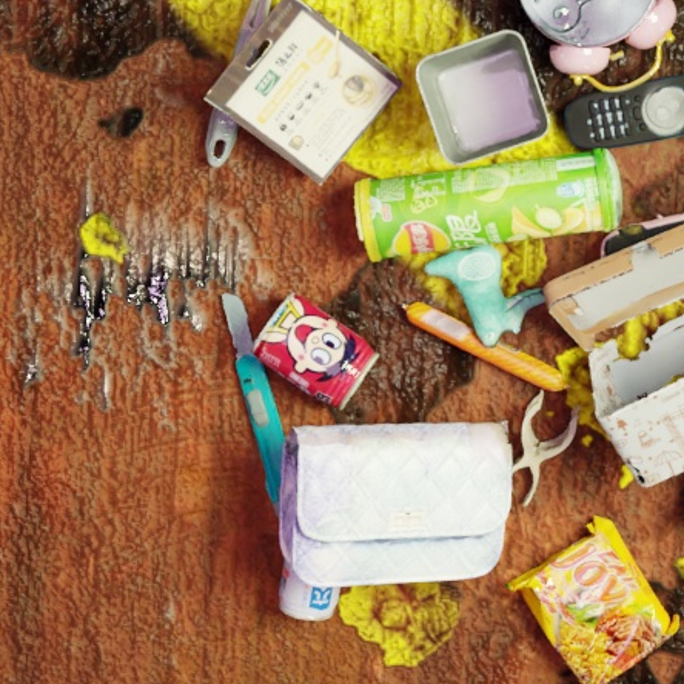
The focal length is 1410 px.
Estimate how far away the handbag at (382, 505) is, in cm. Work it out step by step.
Opposite edges: (278, 505), (511, 505)
Actual span ≈ 19.7 cm
Span in pixels = 511 - 278 = 233 px
Depth = focal length · actual span / span in pixels = 1410 · 19.7 / 233 = 119.2 cm
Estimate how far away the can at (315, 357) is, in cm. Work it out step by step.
Opposite edges: (267, 321), (361, 382)
Actual span ≈ 9.7 cm
Span in pixels = √((361 - 267)² + (382 - 321)²) = 112 px
Depth = focal length · actual span / span in pixels = 1410 · 9.7 / 112 = 122.1 cm
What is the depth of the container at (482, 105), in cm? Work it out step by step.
Opposite edges: (428, 116), (537, 80)
Actual span ≈ 9.5 cm
Span in pixels = √((537 - 428)² + (116 - 80)²) = 115 px
Depth = focal length · actual span / span in pixels = 1410 · 9.5 / 115 = 116.5 cm
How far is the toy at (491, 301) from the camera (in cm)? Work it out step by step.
Opposite edges: (452, 250), (518, 332)
Actual span ≈ 9.1 cm
Span in pixels = √((518 - 452)² + (332 - 250)²) = 105 px
Depth = focal length · actual span / span in pixels = 1410 · 9.1 / 105 = 122.2 cm
